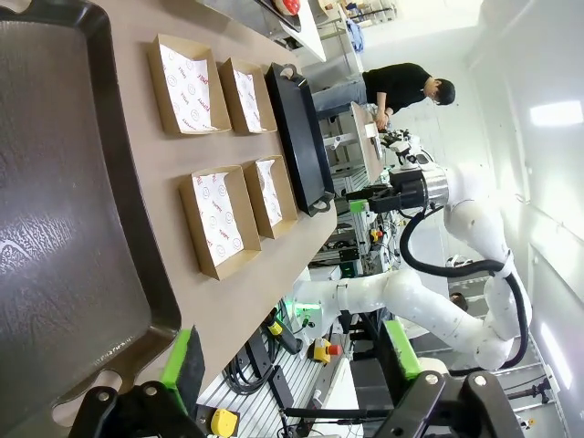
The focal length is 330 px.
Depth-wise, the spot at x=349, y=401 exceeds the spot at x=370, y=193 by 536mm.
The depth of the spot at x=96, y=137 is 292mm.
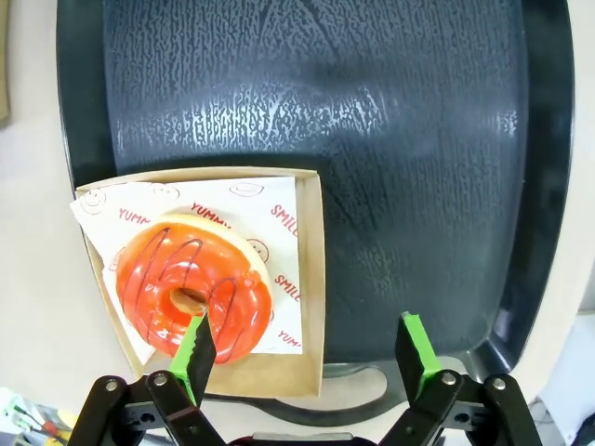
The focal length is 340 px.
The depth of the spot at x=484, y=24 is 145mm.
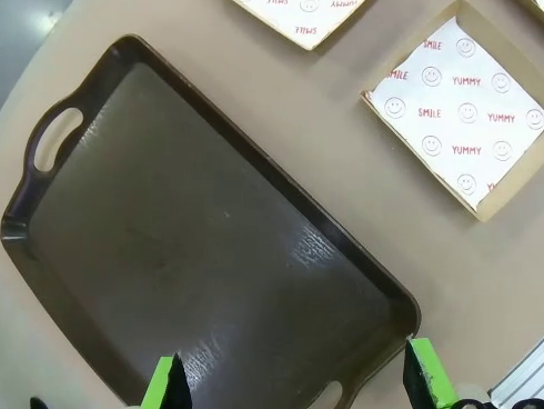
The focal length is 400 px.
The depth of the spot at x=149, y=130 is 377mm.
